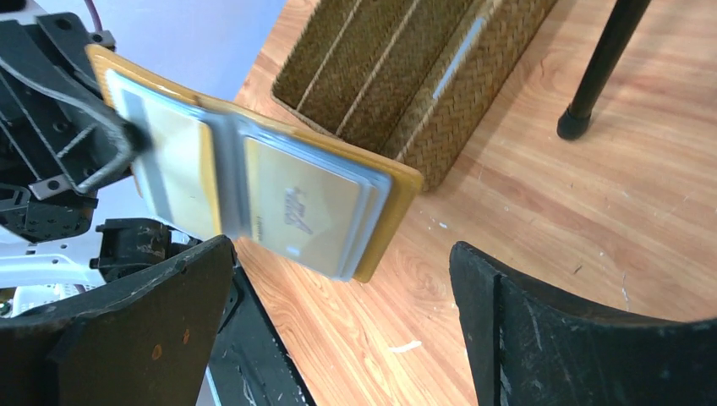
Query: Assess: does a 0.6 inches forward motion of the gripper leave the fingertips short of the card holder at pixel (265,182)?
A: No B: Yes
Result: B: Yes
Query: Does the card holder at pixel (265,182) show up to the left of the hand in the frame?
A: No B: Yes
Result: B: Yes
Query: Is the end effector positioned to the left of the gold credit card at pixel (304,198)?
A: Yes B: No
Result: B: No
Query: fingertips short of the gold credit card at pixel (304,198) after moving the gripper 2.4 inches forward?
A: No B: Yes
Result: A: No
